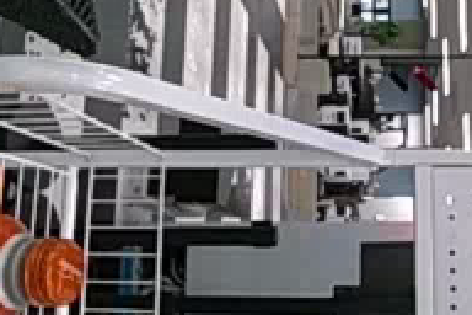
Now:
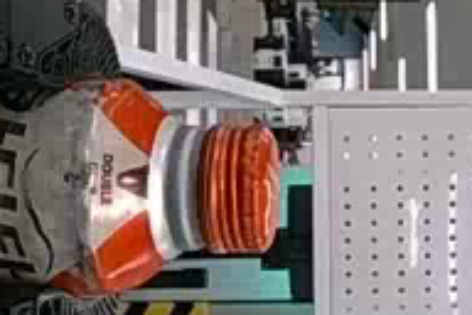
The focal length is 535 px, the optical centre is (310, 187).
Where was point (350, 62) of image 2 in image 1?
[412, 118]
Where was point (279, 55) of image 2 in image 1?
[342, 111]
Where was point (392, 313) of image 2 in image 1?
out of view
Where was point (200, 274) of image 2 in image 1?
out of view
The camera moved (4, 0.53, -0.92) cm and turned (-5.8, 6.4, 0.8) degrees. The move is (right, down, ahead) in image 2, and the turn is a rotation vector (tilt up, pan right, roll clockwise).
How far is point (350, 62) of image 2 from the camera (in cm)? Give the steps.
Same point in image 1: (412, 118)
Lens distortion: small
Corrected for the turn = (412, 118) rotated by (5.8, -6.4, -0.8) degrees = (351, 62)
Parallax in x = 351 − 350 = 1 px, too small to triangulate
Estimated depth ≈ 816.5 cm
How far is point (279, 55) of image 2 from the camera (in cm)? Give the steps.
Same point in image 1: (342, 111)
Lens distortion: small
Corrected for the turn = (342, 111) rotated by (5.8, -6.4, -0.8) degrees = (281, 55)
Parallax in x = 281 − 279 = 2 px, too small to triangulate
Estimated depth ≈ 851.8 cm
